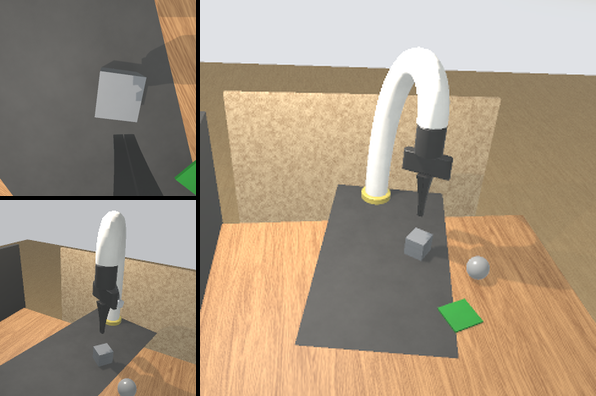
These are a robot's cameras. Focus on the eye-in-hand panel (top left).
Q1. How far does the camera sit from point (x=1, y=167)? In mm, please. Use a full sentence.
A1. The range from the camera to point (x=1, y=167) is 267 millimeters.

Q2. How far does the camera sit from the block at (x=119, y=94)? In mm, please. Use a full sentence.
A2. The range from the camera to the block at (x=119, y=94) is 163 millimeters.

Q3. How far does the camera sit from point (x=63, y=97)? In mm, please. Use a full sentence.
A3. The range from the camera to point (x=63, y=97) is 223 millimeters.

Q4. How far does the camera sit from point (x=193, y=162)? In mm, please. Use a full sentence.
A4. The range from the camera to point (x=193, y=162) is 244 millimeters.

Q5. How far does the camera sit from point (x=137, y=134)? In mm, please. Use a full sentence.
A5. The range from the camera to point (x=137, y=134) is 235 millimeters.

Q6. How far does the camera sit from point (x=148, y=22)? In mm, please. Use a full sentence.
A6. The range from the camera to point (x=148, y=22) is 186 millimeters.

